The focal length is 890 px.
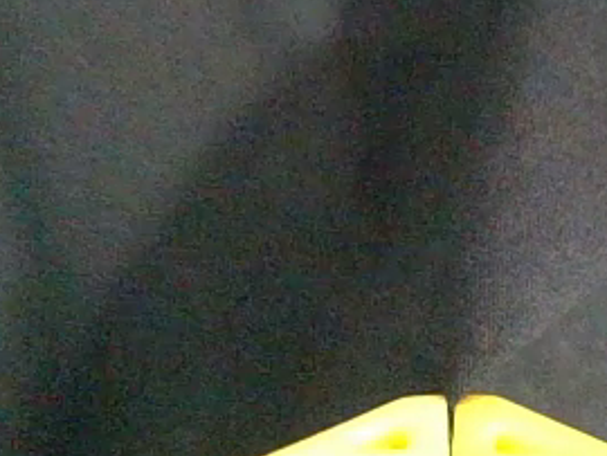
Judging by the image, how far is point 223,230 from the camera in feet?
0.471

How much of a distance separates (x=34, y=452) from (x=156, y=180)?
0.042 meters

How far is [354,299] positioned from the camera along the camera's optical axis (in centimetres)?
14.7

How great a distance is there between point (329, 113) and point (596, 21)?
5.4cm

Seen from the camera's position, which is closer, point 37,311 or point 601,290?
point 37,311

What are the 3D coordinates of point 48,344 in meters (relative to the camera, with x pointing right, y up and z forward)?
(-0.036, -0.016, 0.137)

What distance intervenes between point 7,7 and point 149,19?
0.021 m

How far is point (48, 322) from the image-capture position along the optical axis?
5.40 inches

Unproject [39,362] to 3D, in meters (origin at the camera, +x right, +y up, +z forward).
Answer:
(-0.037, -0.019, 0.136)

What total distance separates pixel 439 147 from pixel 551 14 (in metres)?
0.033

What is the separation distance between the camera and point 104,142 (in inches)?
5.52

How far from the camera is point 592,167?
15.4 centimetres

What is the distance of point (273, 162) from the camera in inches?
5.75

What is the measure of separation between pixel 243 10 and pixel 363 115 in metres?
0.027

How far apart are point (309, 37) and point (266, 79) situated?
0.011 metres

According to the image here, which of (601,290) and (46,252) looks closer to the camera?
(46,252)

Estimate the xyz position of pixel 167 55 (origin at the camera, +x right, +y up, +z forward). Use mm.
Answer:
(-21, 28, 143)

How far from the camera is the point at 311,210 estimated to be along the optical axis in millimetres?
147

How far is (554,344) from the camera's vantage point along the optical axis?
0.153 m

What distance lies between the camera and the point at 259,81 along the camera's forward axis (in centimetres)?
14.6
